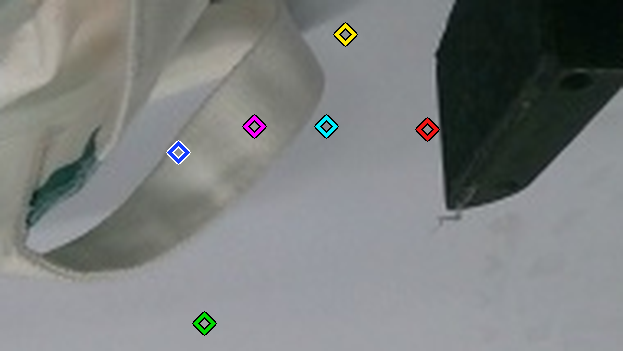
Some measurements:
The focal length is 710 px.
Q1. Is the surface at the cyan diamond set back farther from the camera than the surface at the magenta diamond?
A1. Yes.

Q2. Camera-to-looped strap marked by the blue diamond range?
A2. 18.1 centimetres.

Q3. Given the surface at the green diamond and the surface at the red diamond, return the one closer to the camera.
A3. The surface at the red diamond.

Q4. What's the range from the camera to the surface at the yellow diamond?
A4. 21.9 centimetres.

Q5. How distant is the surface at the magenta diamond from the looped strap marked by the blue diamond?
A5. 2.0 centimetres.

